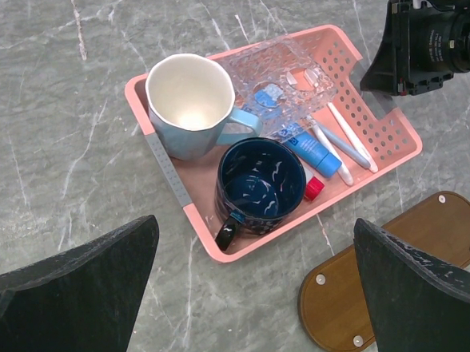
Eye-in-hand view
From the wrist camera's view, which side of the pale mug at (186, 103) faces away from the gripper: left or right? left
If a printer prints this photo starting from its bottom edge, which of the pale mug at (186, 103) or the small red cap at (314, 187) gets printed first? the small red cap
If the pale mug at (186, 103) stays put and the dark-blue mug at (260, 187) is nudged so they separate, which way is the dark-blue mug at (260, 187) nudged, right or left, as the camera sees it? right
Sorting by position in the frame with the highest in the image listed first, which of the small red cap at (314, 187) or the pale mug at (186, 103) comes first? the pale mug
